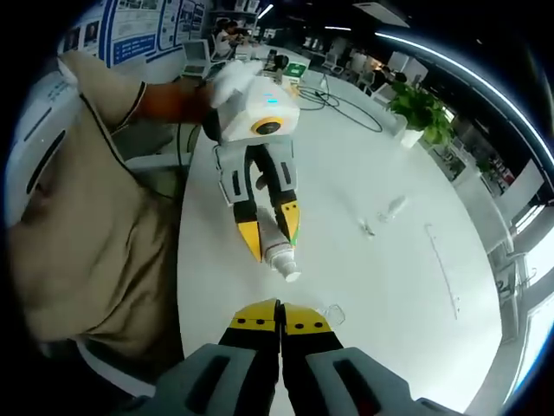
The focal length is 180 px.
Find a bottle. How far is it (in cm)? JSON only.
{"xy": [278, 251], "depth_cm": 18.1}
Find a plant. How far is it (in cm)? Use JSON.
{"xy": [416, 104], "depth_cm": 51.6}
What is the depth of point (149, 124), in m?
0.87
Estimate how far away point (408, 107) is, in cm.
54.0
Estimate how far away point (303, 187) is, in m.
0.35
